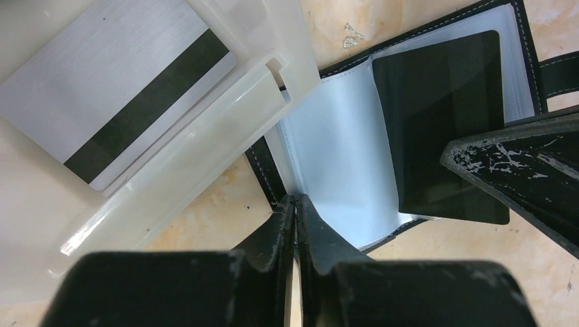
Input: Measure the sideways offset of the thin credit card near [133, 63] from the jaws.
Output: 0.067 m to the left
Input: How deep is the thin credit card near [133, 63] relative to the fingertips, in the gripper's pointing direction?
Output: About 0.028 m
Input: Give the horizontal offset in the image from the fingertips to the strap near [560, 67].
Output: 0.142 m to the right
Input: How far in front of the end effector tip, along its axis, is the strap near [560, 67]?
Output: About 0.059 m
